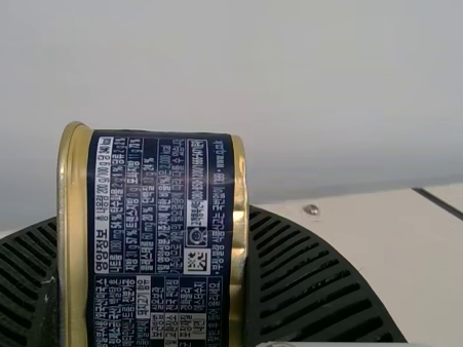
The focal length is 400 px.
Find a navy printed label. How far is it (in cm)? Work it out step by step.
Pixel: (160, 189)
Opposite edges: (89, 286), (228, 286)
Size in the image = 228 - 89 = 139 px
True size ≈ 3.5 cm
Distance from the camera = focal length * true size / size in the image = 400 * 3.5 / 139 = 10.1 cm
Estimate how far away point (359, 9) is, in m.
0.338
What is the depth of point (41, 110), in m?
0.289
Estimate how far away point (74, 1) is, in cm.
25.8
